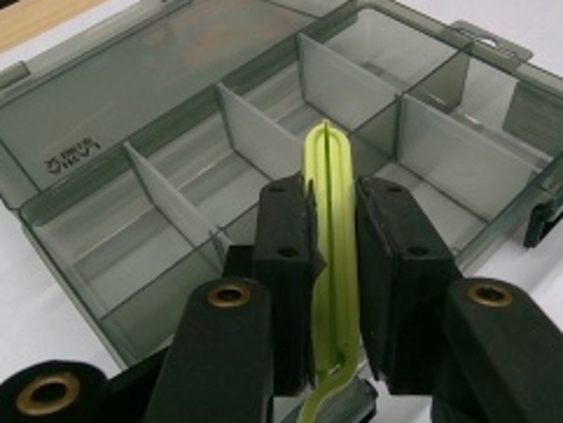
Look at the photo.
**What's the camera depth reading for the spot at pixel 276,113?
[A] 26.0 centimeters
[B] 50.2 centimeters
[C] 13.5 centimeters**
A

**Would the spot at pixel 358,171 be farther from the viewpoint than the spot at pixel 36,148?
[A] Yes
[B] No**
B

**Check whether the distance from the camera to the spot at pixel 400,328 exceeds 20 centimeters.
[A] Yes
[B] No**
B

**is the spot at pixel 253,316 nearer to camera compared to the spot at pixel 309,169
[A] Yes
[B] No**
A

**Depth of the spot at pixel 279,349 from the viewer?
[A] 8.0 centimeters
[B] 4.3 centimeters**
A

